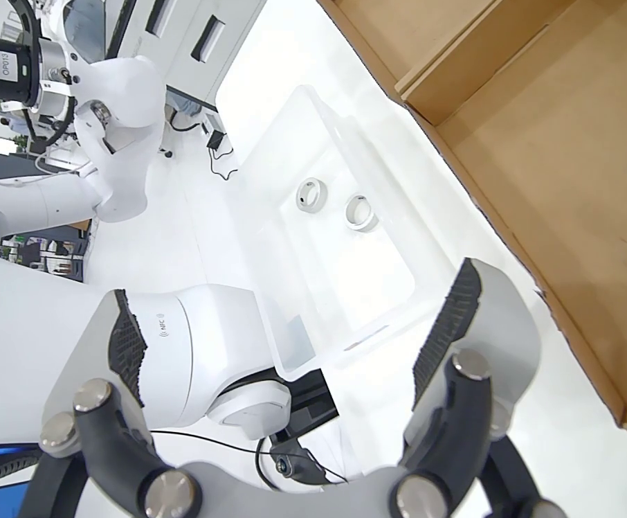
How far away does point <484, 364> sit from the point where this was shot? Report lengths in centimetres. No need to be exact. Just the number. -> 7
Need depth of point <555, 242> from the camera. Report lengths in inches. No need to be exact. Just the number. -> 11
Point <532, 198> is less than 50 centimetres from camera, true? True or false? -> true
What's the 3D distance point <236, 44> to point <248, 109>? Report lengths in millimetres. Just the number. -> 461
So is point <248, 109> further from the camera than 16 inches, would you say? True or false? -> true
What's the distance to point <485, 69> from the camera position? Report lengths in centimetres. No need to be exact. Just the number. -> 32
